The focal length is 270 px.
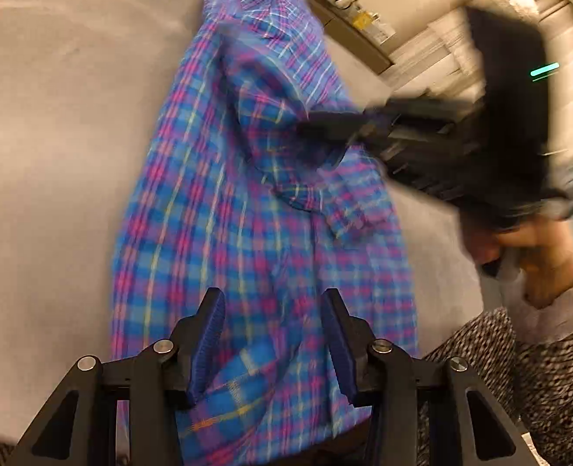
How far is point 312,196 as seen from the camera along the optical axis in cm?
21.4

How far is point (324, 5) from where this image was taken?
1145 millimetres

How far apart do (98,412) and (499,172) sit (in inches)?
7.53

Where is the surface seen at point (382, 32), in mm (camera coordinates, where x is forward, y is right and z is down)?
(1471, 722, -1436)

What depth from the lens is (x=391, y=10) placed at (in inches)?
53.37

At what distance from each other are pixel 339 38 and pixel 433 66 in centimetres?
71.7

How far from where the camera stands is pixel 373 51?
1433 mm

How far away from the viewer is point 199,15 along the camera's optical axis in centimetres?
23.5

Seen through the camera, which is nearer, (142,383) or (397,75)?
(142,383)

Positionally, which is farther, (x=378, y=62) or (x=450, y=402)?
(x=378, y=62)

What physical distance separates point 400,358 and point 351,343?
1.8 cm

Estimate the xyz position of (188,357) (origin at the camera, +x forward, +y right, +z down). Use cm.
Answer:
(7.3, -2.9, 3.8)

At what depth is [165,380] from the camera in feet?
0.208

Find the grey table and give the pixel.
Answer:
[36, 125]

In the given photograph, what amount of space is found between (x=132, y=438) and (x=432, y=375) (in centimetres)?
8.7

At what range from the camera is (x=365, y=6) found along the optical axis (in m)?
1.351

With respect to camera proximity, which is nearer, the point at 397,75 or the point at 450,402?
the point at 450,402

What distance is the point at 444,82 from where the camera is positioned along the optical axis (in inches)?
60.41
